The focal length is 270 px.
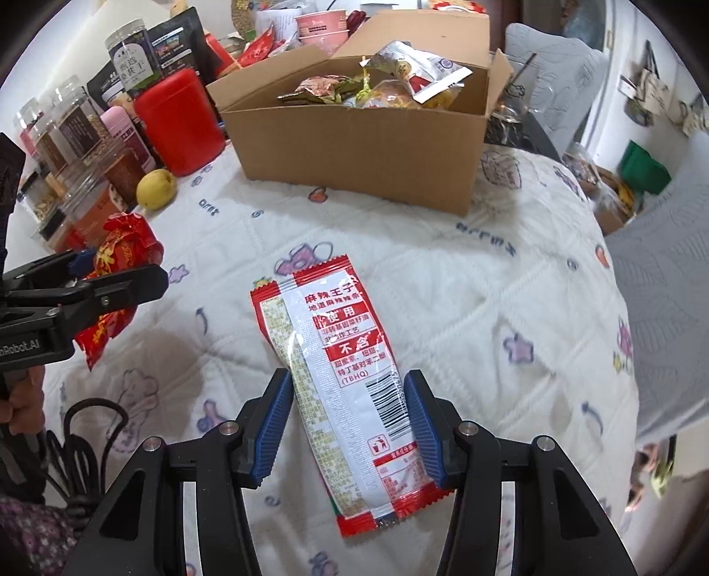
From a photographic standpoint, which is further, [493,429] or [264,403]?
[493,429]

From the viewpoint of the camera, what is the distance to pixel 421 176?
18.0cm

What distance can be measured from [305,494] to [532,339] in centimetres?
15.8

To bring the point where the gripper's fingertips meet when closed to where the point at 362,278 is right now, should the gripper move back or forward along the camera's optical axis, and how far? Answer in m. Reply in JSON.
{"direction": "forward", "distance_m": 0.049}

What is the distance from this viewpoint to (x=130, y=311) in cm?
10.7

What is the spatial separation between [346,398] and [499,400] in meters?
0.085

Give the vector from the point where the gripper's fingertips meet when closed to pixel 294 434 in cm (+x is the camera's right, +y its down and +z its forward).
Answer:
(-3.0, 3.4, 0.3)

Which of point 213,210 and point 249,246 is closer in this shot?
point 249,246

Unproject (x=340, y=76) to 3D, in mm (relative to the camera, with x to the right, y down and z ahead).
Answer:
(-10, -278, 251)

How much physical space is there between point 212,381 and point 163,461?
0.107m

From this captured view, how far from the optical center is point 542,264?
0.529ft

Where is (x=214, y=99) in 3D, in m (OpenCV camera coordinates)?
(-0.129, -0.195, 0.185)

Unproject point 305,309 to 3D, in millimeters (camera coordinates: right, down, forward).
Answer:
(-22, 3, 135)

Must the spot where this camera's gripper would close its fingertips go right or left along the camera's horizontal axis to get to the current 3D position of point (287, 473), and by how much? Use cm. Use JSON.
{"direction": "left", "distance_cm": 3.4}

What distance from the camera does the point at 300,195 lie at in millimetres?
234

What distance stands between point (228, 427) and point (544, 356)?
0.547 feet

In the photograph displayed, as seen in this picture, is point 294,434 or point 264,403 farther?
point 294,434

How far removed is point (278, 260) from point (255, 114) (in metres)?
0.129

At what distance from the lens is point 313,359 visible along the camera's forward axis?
0.123 meters

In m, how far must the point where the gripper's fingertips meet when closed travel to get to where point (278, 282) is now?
0.064

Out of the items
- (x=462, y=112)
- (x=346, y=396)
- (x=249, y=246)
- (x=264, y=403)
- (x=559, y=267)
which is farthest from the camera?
(x=462, y=112)

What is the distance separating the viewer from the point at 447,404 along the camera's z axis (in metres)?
0.093

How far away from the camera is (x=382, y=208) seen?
0.690 feet

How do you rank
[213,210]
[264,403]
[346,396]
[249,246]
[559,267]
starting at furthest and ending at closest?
[213,210], [249,246], [559,267], [346,396], [264,403]

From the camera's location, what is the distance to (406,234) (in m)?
0.193

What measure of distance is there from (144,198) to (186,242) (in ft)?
0.398

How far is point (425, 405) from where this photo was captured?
92 mm
